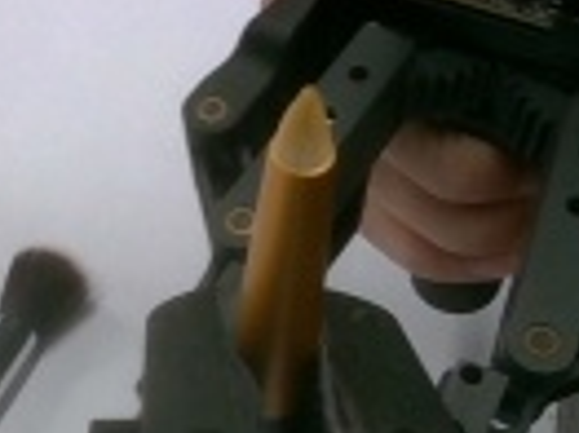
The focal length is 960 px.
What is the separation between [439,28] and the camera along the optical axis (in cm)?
16.7

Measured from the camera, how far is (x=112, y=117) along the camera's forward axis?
1.225ft

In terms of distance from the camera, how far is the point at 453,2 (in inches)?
6.35

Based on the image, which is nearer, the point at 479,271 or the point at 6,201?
the point at 479,271

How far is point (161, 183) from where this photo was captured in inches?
13.89

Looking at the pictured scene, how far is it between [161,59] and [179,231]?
0.341 feet

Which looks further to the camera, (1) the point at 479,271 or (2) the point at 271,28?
(1) the point at 479,271

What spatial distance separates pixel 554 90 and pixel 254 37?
0.050 metres

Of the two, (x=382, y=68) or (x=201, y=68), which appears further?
(x=201, y=68)

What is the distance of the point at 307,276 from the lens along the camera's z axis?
0.294 ft

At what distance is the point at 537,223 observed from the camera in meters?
0.149

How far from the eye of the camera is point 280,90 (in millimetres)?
171

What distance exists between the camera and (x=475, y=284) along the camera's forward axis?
239 mm

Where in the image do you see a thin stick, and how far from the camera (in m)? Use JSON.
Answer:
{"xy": [285, 254], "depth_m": 0.088}

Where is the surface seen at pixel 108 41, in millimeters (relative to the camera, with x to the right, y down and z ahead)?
(-78, -73, 409)

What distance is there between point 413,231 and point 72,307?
0.118m

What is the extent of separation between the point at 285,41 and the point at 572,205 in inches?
2.13

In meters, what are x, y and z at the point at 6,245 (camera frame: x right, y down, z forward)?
(-0.093, 0.009, 0.308)
